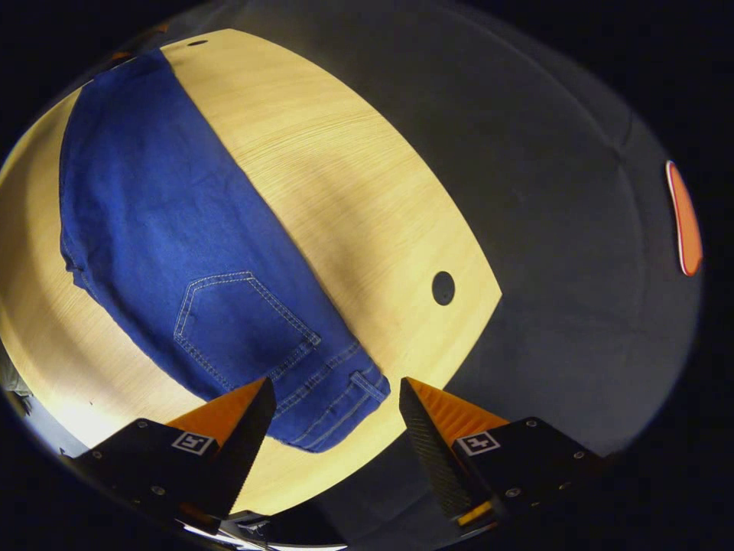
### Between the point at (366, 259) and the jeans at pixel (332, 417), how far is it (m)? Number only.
0.204

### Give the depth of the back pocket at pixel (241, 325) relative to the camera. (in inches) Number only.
7.4

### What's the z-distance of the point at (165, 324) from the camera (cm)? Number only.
14.9

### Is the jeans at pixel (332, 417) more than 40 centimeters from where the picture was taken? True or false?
false

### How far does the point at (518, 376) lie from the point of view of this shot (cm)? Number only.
38.5

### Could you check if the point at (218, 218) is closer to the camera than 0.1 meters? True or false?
false

